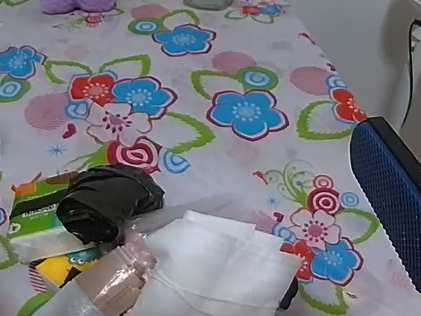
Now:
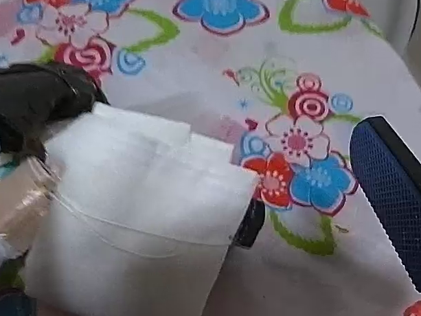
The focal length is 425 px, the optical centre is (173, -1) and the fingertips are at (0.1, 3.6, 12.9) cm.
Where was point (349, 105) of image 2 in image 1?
[355, 201]
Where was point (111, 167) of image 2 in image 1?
[203, 257]
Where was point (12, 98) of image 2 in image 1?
[110, 202]
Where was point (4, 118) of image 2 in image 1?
[107, 219]
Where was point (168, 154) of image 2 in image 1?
[243, 247]
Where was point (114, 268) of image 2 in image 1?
out of view
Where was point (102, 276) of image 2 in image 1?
out of view
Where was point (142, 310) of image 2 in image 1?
out of view
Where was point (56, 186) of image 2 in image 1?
[152, 269]
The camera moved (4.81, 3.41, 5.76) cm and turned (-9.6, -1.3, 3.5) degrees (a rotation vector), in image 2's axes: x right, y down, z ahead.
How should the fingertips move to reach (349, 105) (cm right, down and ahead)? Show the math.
In image 1: (355, 201)
Lens distortion: too large to triangulate
Depth by eye ≈ 25.3 cm
Right of the camera ≈ 11.4 cm
Down from the camera ≈ 6.9 cm
From the fingertips = (right, down, depth) - fingertips = (11.4, 6.9, 25.3) - (0.1, 3.6, 12.9) = (11.3, 3.3, 12.4) cm
Would the fingertips close on that exact spot? no
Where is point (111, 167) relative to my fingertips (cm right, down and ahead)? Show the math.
In image 1: (203, 257)
Lens distortion: too large to triangulate
Depth by eye ≈ 14.3 cm
Right of the camera ≈ -2.2 cm
Down from the camera ≈ 6.1 cm
From the fingertips = (right, down, depth) - fingertips = (-2.2, 6.1, 14.3) - (0.1, 3.6, 12.9) = (-2.3, 2.5, 1.4) cm
Would the fingertips close on that exact spot? no
